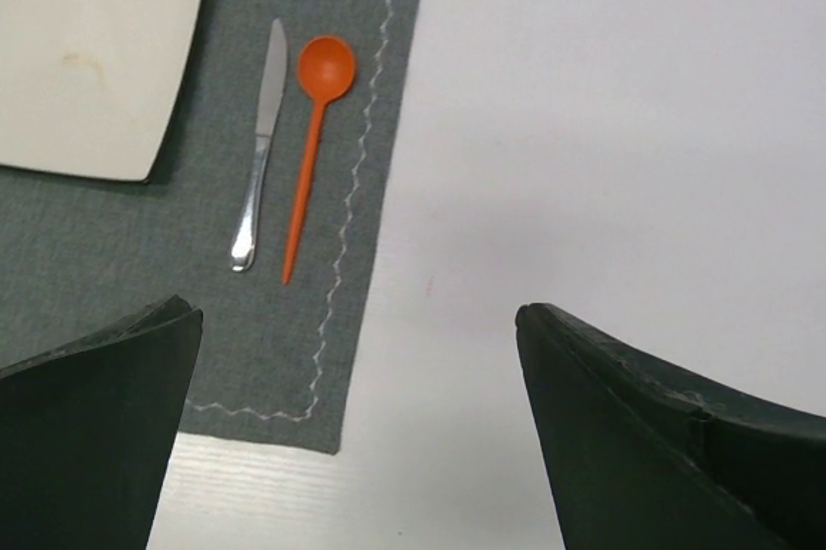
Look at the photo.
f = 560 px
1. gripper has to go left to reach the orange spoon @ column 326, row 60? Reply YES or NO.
YES
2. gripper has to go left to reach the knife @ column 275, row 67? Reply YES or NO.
YES
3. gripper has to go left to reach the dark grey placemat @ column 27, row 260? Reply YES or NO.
YES
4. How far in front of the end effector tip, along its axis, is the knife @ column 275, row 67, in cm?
27.6 centimetres
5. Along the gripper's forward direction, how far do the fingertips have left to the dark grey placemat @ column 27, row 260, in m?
0.155 metres
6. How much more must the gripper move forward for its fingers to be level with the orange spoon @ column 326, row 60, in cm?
27.1 centimetres
